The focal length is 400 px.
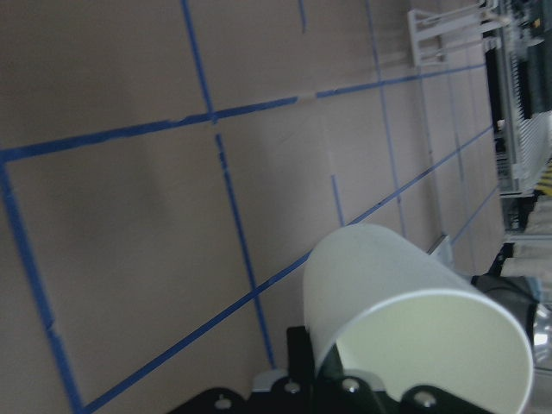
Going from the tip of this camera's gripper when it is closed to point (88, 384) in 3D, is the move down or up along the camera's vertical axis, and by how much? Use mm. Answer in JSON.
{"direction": "down", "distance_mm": 108}

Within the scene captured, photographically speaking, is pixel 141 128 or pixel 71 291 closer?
pixel 71 291

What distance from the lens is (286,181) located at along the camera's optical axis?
2.016 ft

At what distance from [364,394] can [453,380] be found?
0.238ft

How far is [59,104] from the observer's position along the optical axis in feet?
1.217

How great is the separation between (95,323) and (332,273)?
0.315m

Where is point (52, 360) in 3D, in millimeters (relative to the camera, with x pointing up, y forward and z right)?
(-135, 354, -201)

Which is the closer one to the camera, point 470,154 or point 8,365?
point 8,365

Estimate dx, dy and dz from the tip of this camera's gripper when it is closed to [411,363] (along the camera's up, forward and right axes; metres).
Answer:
(-0.009, 0.012, 0.045)

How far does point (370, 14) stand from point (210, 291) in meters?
0.690

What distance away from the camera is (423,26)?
107.8 centimetres

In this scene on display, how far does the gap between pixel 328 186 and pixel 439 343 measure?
0.541 metres

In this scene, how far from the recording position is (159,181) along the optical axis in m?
0.446

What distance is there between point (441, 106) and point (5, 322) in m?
1.151

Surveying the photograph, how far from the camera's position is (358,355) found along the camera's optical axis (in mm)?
179

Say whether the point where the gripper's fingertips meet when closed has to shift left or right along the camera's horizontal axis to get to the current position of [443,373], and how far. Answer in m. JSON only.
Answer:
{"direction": "right", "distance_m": 0.055}

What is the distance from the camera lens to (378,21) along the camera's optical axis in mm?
878

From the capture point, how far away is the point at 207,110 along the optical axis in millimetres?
503

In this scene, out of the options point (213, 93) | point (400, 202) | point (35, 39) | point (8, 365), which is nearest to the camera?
point (8, 365)

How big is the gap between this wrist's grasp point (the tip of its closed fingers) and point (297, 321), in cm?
46.7

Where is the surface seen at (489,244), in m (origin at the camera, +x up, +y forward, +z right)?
(-0.134, 1.500, 0.792)

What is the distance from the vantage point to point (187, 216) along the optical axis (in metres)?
0.472

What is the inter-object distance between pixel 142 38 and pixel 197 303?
307 mm

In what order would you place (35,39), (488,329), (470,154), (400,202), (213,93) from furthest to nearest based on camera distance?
(470,154), (400,202), (213,93), (35,39), (488,329)

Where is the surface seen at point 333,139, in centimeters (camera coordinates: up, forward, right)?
(12.5, 72.1, 9.9)

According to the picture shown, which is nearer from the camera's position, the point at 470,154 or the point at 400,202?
the point at 400,202

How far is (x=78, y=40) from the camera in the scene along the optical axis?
387 millimetres
